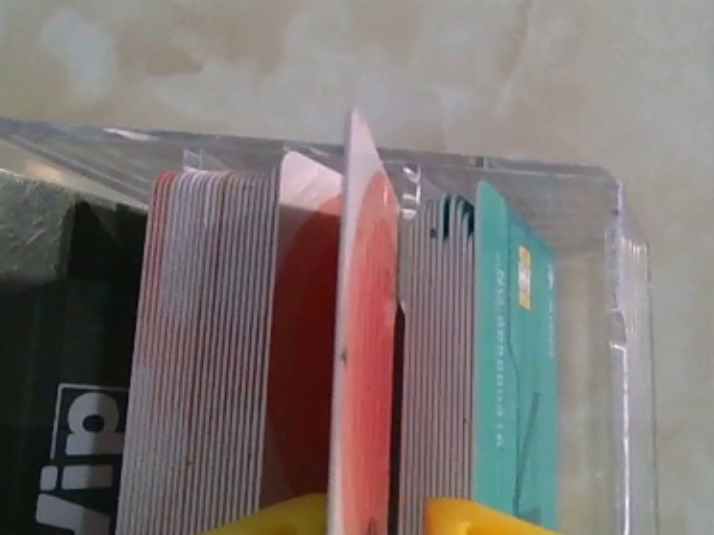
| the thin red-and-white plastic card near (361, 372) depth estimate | 0.08 meters |
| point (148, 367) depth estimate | 0.10 meters |
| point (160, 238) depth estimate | 0.10 meters |
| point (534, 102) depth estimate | 0.17 meters |
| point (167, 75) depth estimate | 0.18 meters |
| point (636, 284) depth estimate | 0.16 meters |
